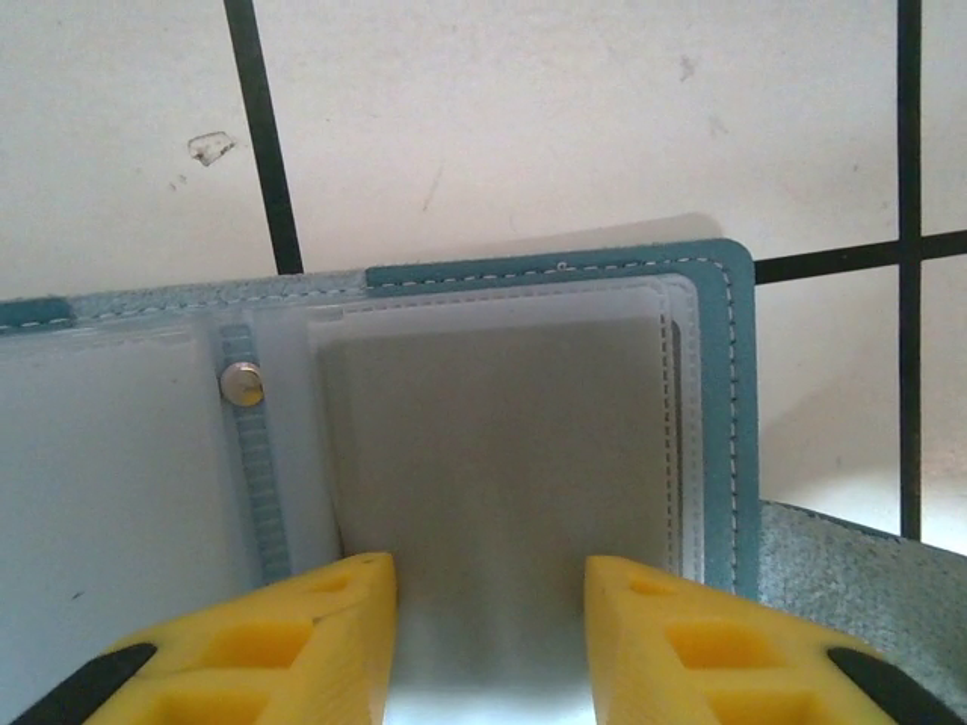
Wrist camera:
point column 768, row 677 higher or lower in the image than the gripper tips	lower
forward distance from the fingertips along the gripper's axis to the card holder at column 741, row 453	1.1cm
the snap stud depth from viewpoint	8.7cm
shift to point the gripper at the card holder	4.0cm right, 1.7cm up
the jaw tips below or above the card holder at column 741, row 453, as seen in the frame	below
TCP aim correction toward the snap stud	3.6cm left, 3.1cm up
